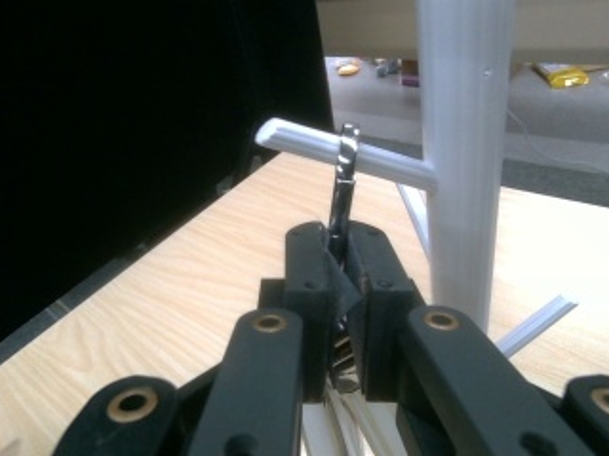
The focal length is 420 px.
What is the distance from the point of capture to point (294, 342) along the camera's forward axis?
0.065 metres

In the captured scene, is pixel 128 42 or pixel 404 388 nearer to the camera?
pixel 404 388

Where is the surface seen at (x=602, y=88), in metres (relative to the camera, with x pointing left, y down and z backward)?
(-1.303, -0.613, -1.830)

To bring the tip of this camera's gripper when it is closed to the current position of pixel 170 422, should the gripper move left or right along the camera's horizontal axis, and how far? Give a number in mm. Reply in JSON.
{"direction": "left", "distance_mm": 23}

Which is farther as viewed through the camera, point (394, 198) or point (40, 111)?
point (40, 111)

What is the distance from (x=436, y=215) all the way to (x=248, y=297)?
0.261m

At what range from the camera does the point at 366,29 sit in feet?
5.260

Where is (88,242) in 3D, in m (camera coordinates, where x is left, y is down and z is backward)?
(0.570, 0.038, -1.074)

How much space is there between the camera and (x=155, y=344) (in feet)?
1.112

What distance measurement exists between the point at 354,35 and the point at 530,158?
82.2cm

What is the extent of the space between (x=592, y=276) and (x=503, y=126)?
10.47 inches

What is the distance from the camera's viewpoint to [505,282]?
32.0 centimetres

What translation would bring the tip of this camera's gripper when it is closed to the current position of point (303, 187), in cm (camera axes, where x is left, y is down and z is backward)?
(0.7, -5.4, -36.6)

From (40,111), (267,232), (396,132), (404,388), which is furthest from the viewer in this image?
(396,132)

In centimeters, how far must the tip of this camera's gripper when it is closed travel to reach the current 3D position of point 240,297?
26.2

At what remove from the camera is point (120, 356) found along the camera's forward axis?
1.104 feet

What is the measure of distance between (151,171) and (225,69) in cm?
36.6

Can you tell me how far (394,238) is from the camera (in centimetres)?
38.2

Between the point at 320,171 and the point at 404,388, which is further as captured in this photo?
the point at 320,171

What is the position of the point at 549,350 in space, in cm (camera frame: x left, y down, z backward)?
(-15.8, 8.0, -27.1)

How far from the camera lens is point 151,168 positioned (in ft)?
3.658

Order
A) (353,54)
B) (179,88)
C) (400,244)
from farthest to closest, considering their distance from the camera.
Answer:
1. (353,54)
2. (179,88)
3. (400,244)

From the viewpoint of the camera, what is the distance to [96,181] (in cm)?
100.7

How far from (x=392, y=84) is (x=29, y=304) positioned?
6.585ft

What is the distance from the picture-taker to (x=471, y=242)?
12.3 cm

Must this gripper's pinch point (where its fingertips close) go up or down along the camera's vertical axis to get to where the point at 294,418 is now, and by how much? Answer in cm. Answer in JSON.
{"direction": "down", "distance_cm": 1.7}
